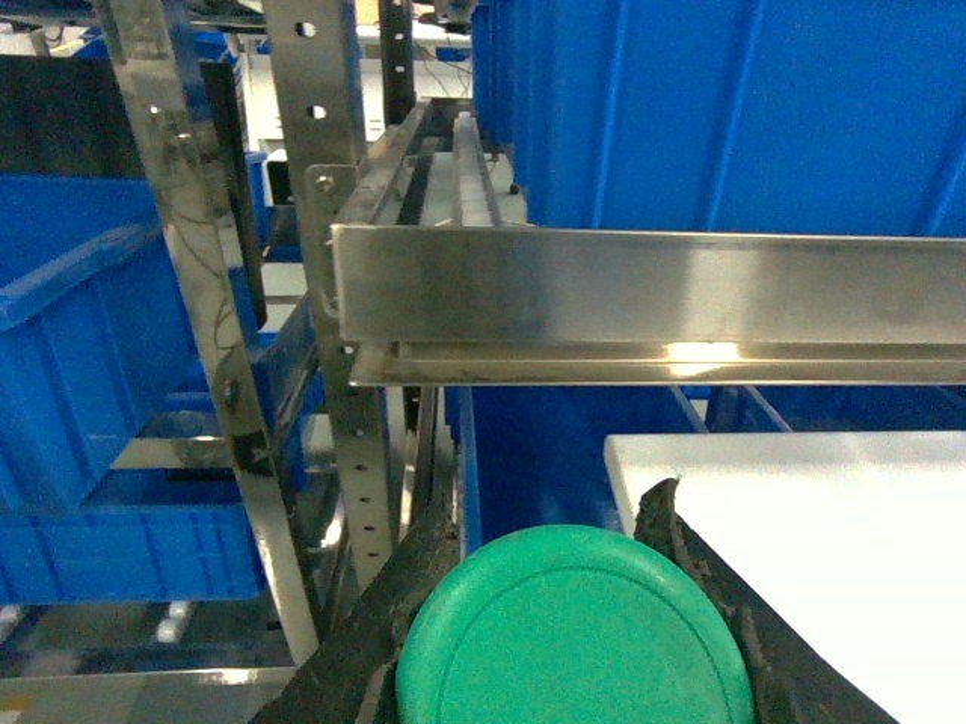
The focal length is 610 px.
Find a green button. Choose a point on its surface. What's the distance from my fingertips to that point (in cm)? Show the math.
Where the fingertips would meet: pixel (546, 510), depth ≈ 10.1 cm
Green button: pixel (574, 635), depth ≈ 6.7 cm
Forward = object depth - fingertip depth = 6.7 - 10.1 = -3.4 cm
Right of the fingertips ≈ 0.0 cm
Down from the fingertips ≈ 0.7 cm
Distance = √(forward² + right² + down²) = √((-3.4)² + 0.0² + 0.7²) = 3.5 cm
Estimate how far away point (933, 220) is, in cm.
37.0
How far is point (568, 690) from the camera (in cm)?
6.5
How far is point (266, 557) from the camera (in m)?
0.662
